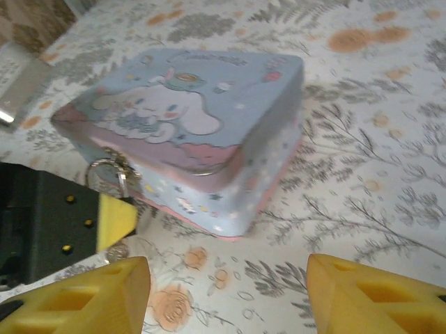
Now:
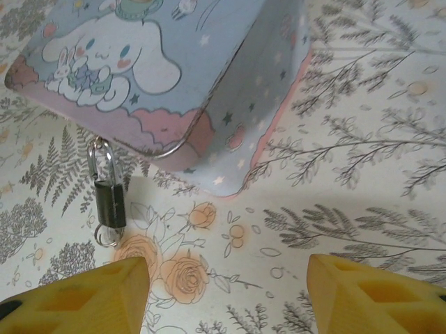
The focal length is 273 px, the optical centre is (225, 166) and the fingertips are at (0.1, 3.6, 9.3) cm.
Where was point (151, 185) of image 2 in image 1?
[157, 225]
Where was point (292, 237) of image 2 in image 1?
[264, 286]
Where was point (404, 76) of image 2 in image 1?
[364, 175]
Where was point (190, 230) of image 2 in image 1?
[183, 268]
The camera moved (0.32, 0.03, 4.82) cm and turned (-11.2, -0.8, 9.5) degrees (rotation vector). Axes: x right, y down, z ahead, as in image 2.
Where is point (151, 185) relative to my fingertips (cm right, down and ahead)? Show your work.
Match in image 1: (157, 225)
Lens distortion: small
Without the rotation = (157, 225) rotated by (11.2, 0.8, -9.5) degrees = (169, 181)
Shift in x = 169 - 151 = 18 px
Pixels from centre = 169 - 225 = -56 px
Depth = (focal length * move right - pixels from centre * move ahead) / shift = (273 * 0.32 - (-56) * 4.82) / 18 = (87.36 - (-269.92)) / 18 = 357.28 / 18 = 19.8 cm
Right of the camera = (x - centre x) * depth / focal length = (151 - 225) * 19.8 / 273 = -5.4 cm
Down from the camera = (y - centre y) * depth / focal length = (185 - 166) * 19.8 / 273 = 1.4 cm
Offset = (right, down, depth) - fingertips = (-5.4, 1.4, 19.8) - (0.1, 3.6, 9.3) = (-5.5, -2.2, 10.5) cm
Between the fingers? no
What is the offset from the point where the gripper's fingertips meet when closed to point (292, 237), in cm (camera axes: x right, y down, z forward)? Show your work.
Match in image 1: (264, 286)
Lens distortion: small, but the parallax is too slight for a reliable depth
Estimated depth ≈ 14.9 cm
Right of the camera = (x - centre x) * depth / focal length = (292 - 225) * 14.9 / 273 = 3.7 cm
Down from the camera = (y - centre y) * depth / focal length = (237 - 166) * 14.9 / 273 = 3.9 cm
Offset = (right, down, depth) - fingertips = (3.7, 3.9, 14.9) - (0.1, 3.6, 9.3) = (3.6, 0.3, 5.6) cm
Between the fingers? no
